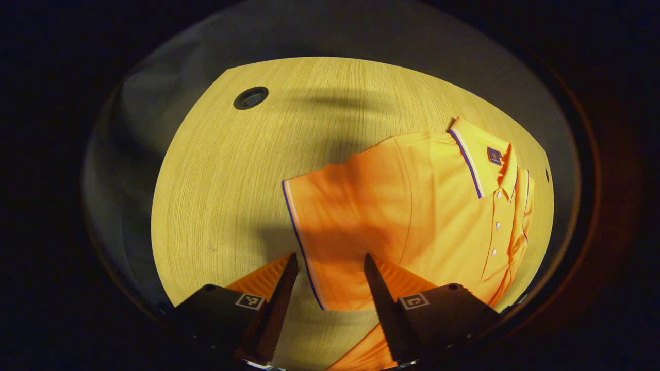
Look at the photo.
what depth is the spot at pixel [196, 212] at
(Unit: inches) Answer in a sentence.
Measured from the camera, the spot at pixel [196, 212] is 6.1 in away.
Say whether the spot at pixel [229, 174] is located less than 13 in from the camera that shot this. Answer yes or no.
yes
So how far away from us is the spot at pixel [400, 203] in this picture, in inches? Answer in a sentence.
The distance from the camera to the spot at pixel [400, 203] is 5.7 in.
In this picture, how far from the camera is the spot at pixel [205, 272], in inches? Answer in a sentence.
The depth at the spot at pixel [205, 272] is 5.3 in.
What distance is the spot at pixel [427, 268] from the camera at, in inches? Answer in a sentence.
The distance between the lens and the spot at pixel [427, 268] is 5.0 in.
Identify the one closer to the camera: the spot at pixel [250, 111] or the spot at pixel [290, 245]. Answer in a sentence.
Comparing the spot at pixel [250, 111] with the spot at pixel [290, 245], the nearer to the camera is the spot at pixel [290, 245].
